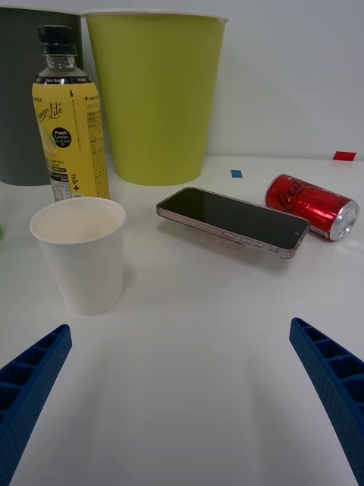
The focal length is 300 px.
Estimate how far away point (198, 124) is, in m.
0.462
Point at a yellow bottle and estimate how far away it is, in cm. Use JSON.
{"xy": [70, 121], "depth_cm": 28.2}
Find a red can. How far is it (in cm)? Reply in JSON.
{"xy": [310, 207], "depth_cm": 36.0}
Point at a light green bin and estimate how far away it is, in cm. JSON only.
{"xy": [156, 99], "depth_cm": 40.8}
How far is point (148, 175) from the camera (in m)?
0.479
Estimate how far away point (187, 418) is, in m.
0.188
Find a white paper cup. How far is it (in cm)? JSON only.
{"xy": [79, 255], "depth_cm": 20.8}
